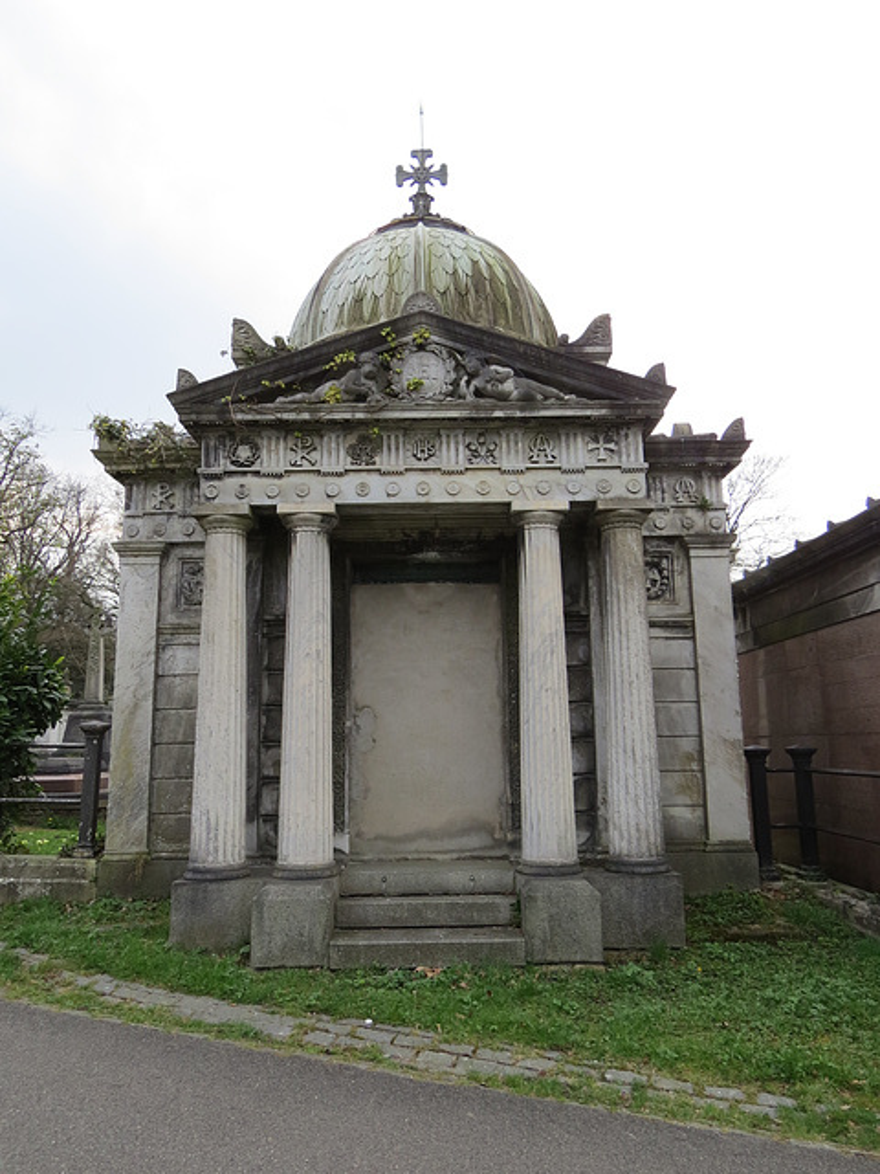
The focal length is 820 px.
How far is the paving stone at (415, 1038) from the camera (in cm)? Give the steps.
Endpoints: (395, 1036), (432, 1044)
Real span ≈ 24.1 cm
Apparent span = sqrt((432 - 395)^2 + (1044 - 1036)^2) = 38 px
Distance = focal length * real span / apparent span = 820 * 24.1 / 38 = 520.1 cm
